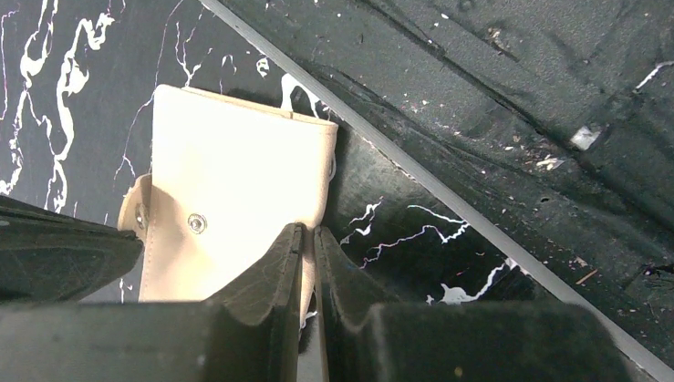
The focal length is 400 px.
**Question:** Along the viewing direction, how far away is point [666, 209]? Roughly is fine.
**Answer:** 0.11m

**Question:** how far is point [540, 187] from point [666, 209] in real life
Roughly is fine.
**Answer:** 0.03m

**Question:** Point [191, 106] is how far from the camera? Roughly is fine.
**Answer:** 0.15m

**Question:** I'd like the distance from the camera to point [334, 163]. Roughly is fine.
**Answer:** 0.14m

